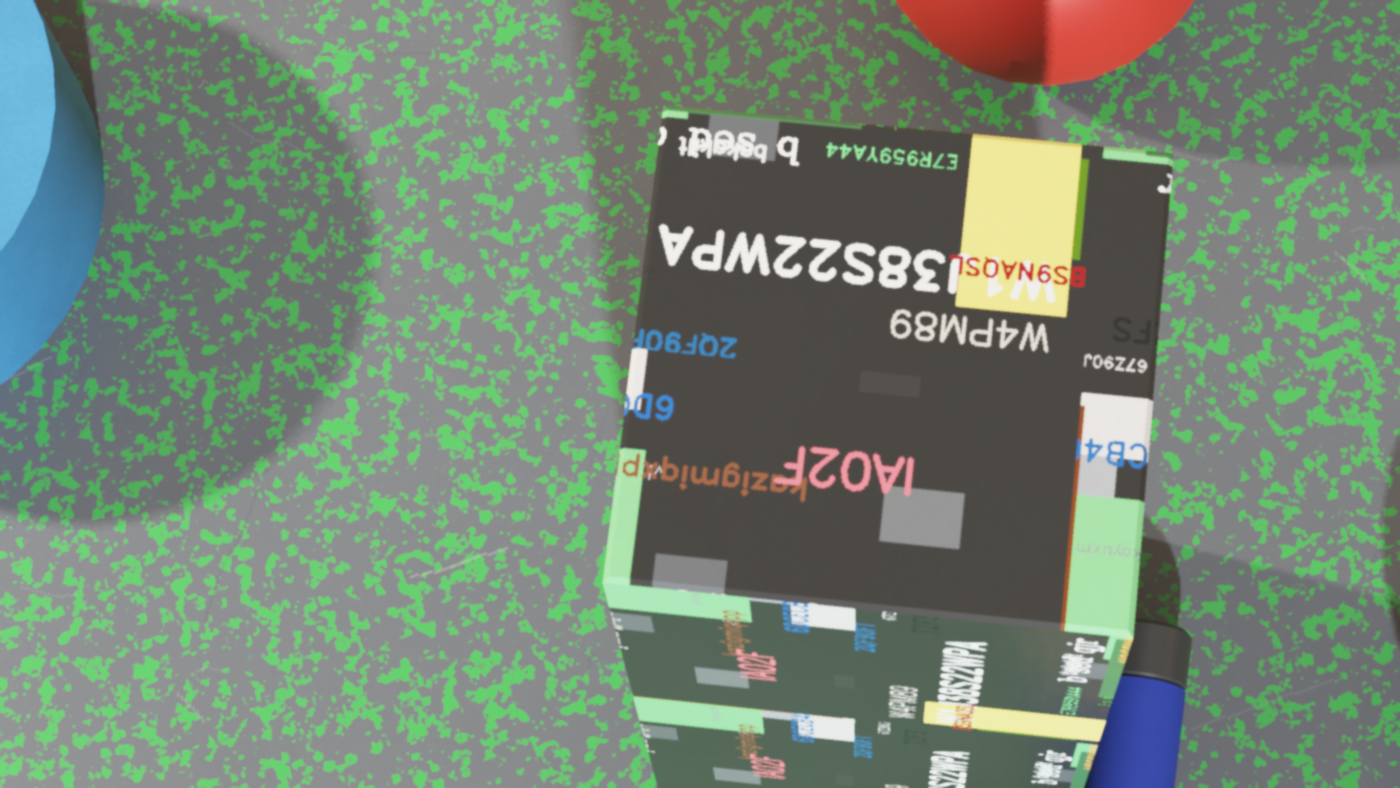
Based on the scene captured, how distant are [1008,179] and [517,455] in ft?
0.725

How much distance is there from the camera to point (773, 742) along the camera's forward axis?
0.588 m

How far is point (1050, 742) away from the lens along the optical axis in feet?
1.846

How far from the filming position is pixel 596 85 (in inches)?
28.88

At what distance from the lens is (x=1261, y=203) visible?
721 mm

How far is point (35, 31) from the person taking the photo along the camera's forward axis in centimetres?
69.0

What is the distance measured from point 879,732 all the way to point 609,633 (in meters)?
0.138

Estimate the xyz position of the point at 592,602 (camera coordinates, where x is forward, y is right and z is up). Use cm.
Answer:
(70.2, -2.1, -4.0)

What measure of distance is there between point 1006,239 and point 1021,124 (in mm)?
224

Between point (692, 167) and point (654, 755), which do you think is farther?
point (654, 755)

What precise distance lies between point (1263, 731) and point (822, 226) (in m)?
0.220

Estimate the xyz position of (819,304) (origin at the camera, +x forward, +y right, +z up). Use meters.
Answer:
(0.505, 0.017, 0.012)

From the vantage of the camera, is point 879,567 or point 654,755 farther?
point 654,755

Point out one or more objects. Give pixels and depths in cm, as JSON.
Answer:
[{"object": "box", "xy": [884, 452], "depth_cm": 49.9}]

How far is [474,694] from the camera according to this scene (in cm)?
69.8

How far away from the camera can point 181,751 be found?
0.697 m

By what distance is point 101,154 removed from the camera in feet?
2.401

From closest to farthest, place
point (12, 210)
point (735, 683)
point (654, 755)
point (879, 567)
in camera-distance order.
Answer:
point (879, 567) → point (735, 683) → point (654, 755) → point (12, 210)
